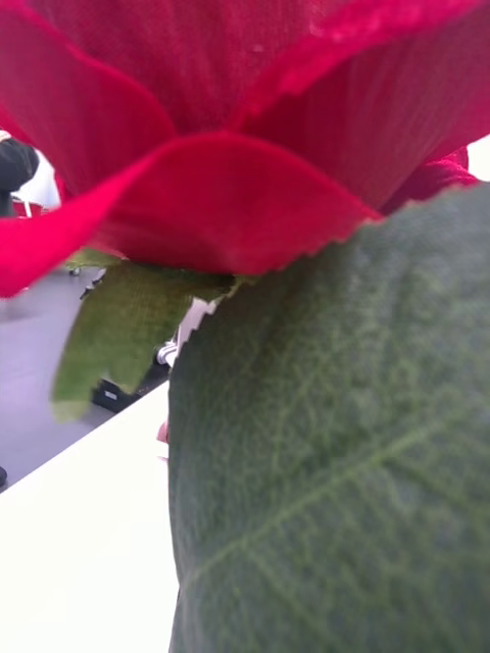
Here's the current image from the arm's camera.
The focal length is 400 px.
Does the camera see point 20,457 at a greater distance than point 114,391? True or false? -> false
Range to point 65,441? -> approx. 6.6 feet
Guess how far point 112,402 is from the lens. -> approx. 7.6 feet
